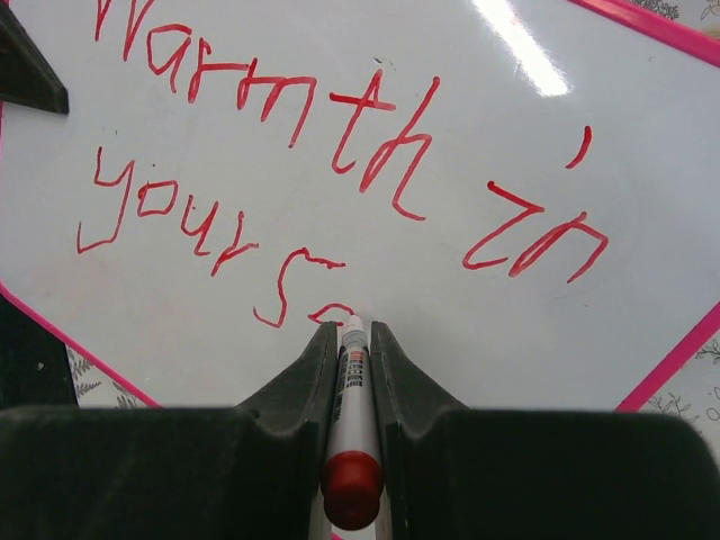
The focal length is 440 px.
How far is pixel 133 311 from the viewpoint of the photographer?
0.816ft

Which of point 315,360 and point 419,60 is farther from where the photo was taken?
point 419,60

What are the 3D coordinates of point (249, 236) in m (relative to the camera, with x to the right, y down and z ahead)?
(-0.053, -0.018, 0.210)

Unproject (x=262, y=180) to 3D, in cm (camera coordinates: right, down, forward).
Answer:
(-4.4, -4.3, 20.0)

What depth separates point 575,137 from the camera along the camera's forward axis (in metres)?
0.154

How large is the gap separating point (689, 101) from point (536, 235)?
0.063m

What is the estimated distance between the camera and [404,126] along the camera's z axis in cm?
17.3

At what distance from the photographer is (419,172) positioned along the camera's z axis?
176 mm

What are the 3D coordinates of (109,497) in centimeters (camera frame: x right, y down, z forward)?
(-1.8, 1.6, 3.1)

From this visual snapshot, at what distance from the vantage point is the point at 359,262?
0.637 feet

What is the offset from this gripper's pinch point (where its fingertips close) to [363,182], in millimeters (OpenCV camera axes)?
(3, -58, 35)

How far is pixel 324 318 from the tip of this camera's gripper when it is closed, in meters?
0.060

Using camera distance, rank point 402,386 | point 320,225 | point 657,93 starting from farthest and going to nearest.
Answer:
1. point 320,225
2. point 657,93
3. point 402,386

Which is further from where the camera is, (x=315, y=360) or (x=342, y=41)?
(x=342, y=41)

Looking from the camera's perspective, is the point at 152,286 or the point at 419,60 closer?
the point at 419,60

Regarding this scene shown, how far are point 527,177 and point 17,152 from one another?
0.884 ft

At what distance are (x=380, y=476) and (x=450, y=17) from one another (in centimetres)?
15.5

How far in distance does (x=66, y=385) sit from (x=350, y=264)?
282 millimetres

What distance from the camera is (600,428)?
3.4cm

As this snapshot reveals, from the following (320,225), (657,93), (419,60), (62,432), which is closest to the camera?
(62,432)

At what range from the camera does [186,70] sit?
0.653 feet

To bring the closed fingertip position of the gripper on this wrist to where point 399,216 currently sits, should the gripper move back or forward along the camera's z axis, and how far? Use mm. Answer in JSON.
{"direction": "forward", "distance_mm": 34}

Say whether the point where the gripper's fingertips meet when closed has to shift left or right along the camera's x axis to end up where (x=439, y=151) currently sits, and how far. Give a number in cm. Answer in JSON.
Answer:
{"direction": "right", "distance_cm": 3.2}

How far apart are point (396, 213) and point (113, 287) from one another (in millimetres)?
172

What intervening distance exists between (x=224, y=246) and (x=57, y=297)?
0.437 ft

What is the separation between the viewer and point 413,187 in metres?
0.178

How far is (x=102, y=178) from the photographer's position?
230mm
